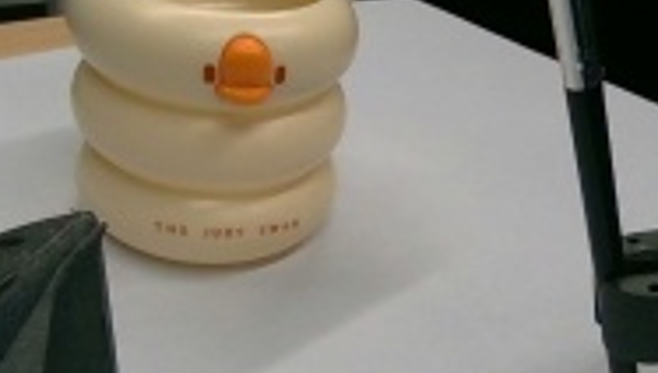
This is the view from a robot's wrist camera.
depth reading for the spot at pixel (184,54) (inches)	10
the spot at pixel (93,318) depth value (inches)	3
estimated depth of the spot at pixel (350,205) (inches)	14
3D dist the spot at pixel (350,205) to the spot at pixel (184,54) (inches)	5
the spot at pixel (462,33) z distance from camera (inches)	23
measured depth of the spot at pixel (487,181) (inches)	15
